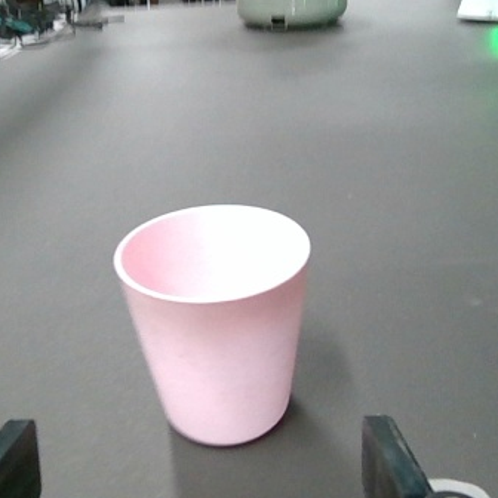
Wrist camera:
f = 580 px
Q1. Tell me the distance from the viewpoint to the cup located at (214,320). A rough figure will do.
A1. Around 20 cm.

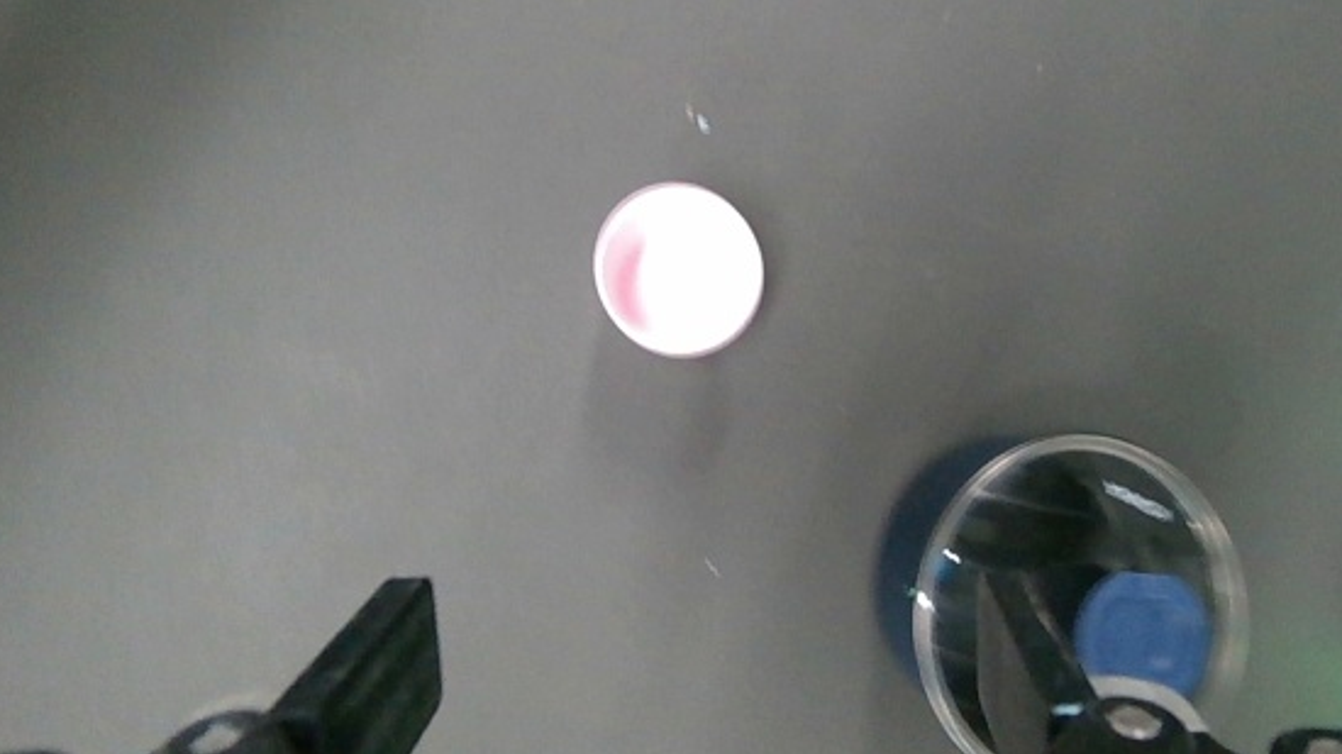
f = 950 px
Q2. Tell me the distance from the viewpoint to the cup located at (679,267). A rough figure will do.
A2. Around 44 cm.

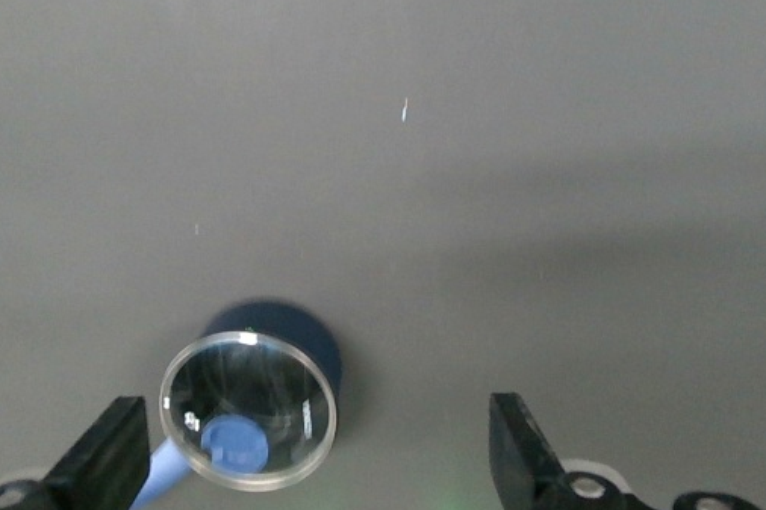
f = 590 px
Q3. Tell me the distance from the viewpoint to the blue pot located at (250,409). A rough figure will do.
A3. Around 55 cm.

